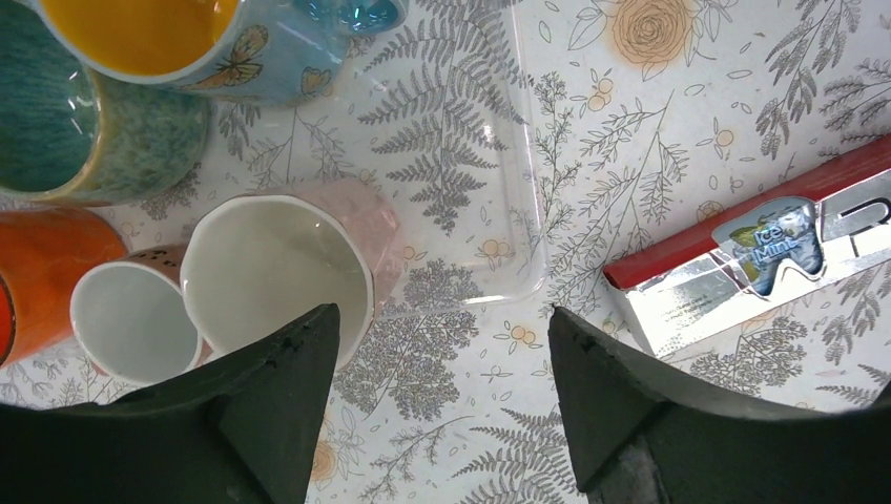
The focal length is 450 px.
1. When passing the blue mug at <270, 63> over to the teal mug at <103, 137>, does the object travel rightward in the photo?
No.
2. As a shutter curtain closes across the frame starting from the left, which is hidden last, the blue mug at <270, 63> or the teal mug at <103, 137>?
The blue mug.
